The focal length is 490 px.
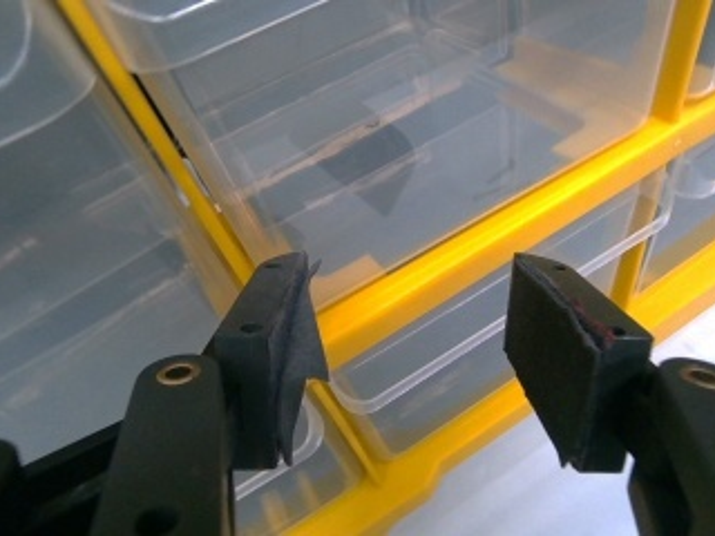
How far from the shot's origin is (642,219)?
0.145 m

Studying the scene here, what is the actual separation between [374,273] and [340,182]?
0.089ft

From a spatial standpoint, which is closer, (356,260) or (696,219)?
(356,260)

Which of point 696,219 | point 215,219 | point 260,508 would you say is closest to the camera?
point 215,219

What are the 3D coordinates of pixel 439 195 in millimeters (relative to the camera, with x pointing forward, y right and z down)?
(115, 19, -17)

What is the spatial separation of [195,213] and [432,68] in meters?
0.055

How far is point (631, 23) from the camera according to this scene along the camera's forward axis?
111 millimetres

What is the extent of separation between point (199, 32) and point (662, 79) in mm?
120

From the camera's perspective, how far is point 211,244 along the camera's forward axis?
0.300ft

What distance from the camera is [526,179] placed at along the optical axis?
125 millimetres

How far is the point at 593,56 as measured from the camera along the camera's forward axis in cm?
11.3

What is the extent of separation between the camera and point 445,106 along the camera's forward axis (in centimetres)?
10.4

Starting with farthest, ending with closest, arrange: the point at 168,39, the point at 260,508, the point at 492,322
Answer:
1. the point at 260,508
2. the point at 492,322
3. the point at 168,39

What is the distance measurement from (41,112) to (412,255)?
8.3 centimetres

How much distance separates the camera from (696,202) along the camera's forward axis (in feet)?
0.613

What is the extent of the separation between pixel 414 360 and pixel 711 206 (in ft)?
0.499

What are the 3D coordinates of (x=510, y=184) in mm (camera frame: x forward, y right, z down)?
(123, 39, -21)

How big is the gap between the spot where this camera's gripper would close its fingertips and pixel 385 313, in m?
0.008

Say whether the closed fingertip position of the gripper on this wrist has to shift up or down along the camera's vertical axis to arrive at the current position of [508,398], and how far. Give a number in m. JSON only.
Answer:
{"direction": "down", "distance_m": 0.045}

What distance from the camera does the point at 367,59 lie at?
0.302ft

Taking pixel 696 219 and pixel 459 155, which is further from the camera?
pixel 696 219

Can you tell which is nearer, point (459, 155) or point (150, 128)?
point (150, 128)

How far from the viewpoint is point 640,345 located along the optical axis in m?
0.068

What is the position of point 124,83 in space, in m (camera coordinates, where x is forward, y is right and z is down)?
(0.069, -0.033, -0.026)

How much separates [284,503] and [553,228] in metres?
0.127

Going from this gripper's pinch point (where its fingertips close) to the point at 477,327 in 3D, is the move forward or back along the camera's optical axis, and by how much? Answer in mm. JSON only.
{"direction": "forward", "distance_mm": 24}

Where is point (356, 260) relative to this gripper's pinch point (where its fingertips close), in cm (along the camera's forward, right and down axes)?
(0.1, -1.1, -0.9)
